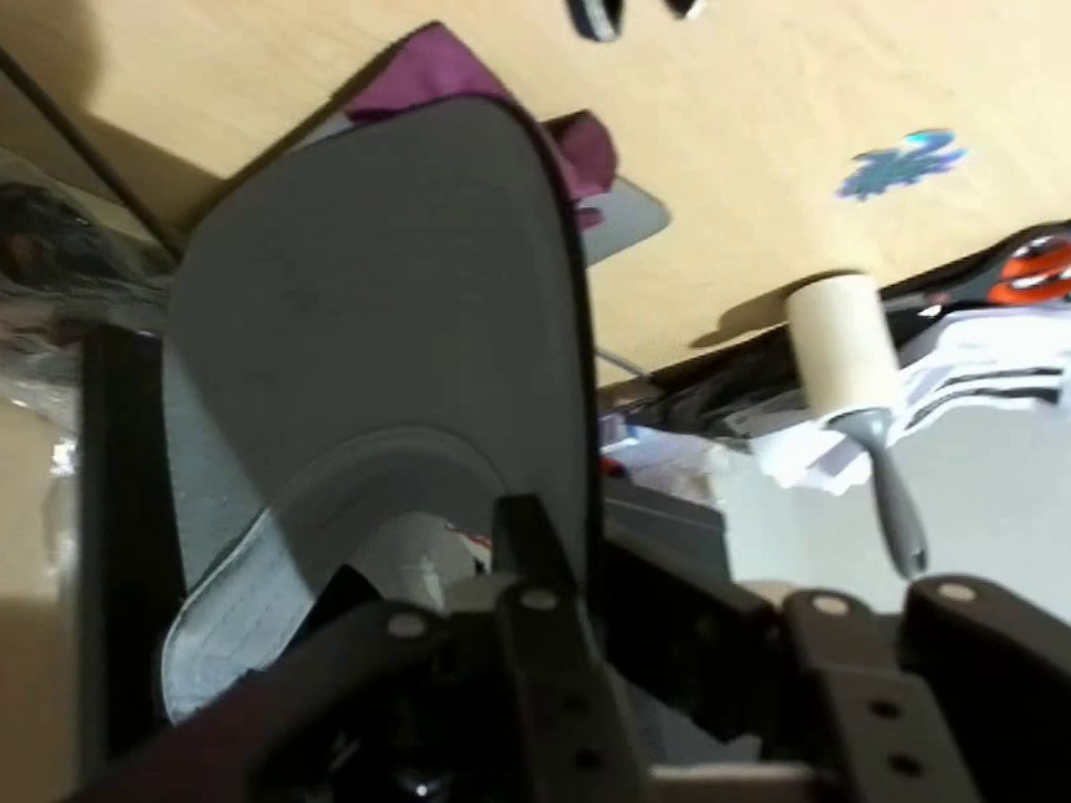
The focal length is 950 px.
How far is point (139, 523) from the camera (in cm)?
32.1
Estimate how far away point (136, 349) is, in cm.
33.6
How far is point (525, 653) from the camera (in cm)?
10.8
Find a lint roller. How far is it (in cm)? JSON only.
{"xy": [842, 345], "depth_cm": 70.7}
